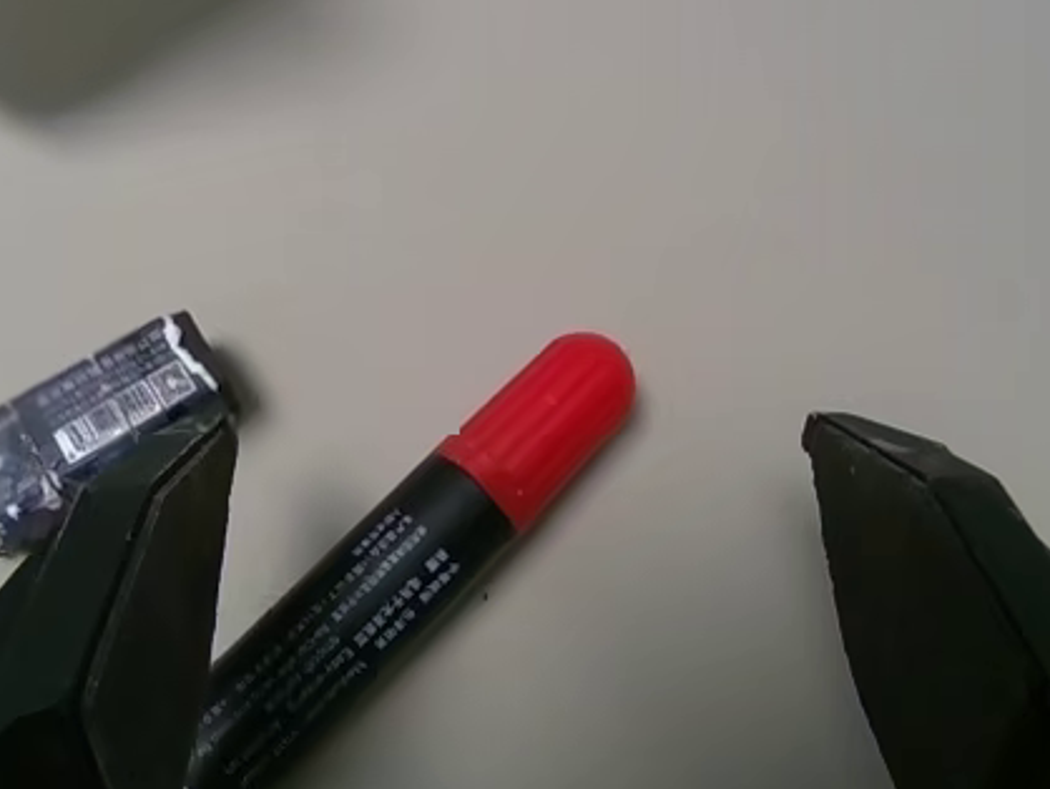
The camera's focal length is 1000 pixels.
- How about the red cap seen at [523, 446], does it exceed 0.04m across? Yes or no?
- No.
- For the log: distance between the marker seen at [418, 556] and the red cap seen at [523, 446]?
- 0.02m.
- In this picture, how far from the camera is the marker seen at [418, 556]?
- 0.14m.
